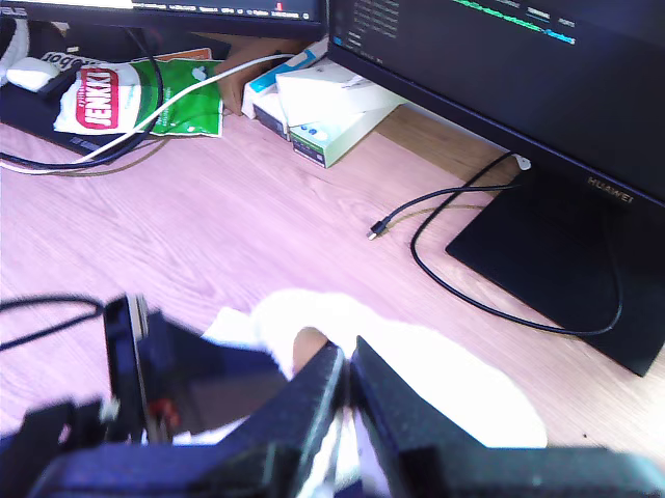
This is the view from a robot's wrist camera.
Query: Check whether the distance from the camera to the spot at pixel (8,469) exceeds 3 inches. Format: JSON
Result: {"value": true}
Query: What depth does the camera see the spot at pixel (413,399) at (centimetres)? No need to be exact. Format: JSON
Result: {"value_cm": 9}
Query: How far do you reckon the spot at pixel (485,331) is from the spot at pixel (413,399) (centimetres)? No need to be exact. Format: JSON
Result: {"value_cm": 32}
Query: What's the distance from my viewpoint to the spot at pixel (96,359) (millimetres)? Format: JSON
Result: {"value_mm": 386}
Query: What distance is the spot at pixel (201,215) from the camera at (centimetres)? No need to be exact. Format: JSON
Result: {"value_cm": 48}
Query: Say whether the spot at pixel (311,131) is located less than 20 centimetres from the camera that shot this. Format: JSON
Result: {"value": false}
